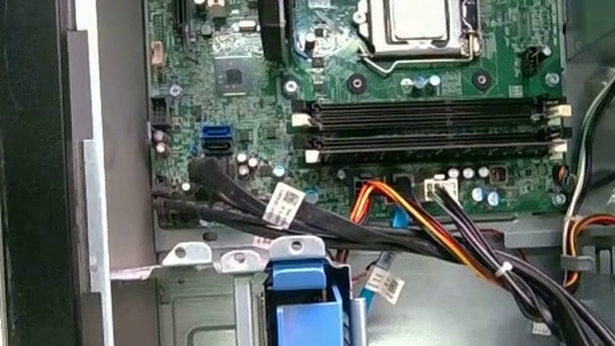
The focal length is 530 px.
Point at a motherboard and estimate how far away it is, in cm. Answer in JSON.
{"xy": [326, 57], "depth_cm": 30.8}
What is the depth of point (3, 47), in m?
0.144
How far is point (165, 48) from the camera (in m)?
0.302
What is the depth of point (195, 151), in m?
0.299
